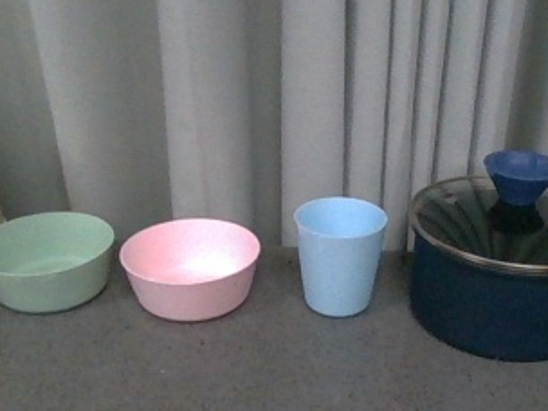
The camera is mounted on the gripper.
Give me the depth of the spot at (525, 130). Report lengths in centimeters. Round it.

66

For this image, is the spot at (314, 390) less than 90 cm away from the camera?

yes

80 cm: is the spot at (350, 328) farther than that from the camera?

no

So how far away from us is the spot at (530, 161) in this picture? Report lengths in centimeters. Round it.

56

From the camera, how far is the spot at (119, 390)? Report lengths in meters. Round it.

0.51

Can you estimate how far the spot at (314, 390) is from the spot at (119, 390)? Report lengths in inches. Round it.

5

